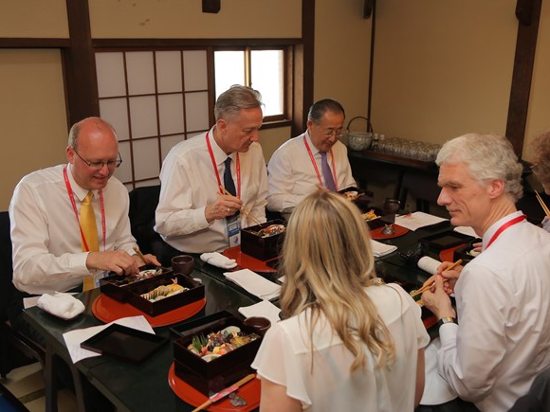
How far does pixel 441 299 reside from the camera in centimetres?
181

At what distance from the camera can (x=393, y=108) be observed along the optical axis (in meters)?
5.52

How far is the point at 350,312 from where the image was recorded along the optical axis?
122cm

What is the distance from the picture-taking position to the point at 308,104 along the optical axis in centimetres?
512

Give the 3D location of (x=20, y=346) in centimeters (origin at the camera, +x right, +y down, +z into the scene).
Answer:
(-111, 61, 237)

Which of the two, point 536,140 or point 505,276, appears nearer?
point 505,276

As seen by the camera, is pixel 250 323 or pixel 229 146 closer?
pixel 250 323

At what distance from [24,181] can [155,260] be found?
721mm

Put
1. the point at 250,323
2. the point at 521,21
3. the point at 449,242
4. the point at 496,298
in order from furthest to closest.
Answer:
the point at 521,21 → the point at 449,242 → the point at 250,323 → the point at 496,298

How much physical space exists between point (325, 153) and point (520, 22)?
2.09m

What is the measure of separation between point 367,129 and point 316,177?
2.29 m

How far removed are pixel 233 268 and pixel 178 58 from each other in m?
2.46

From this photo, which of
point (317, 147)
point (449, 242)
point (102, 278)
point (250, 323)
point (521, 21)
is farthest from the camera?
point (521, 21)

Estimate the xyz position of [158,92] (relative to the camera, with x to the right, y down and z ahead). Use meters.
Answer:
(-0.90, -0.88, 4.19)

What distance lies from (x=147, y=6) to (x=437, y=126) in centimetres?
285

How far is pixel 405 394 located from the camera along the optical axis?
4.41ft

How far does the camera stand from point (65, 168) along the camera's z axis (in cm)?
251

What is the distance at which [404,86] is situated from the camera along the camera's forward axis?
5.36m

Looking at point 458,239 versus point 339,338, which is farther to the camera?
point 458,239

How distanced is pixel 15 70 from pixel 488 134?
9.78ft

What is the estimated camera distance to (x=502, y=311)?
1.44 m

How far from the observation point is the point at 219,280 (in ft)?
7.27

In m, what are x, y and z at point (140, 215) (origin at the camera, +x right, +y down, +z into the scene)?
(-0.84, 0.06, 3.39)
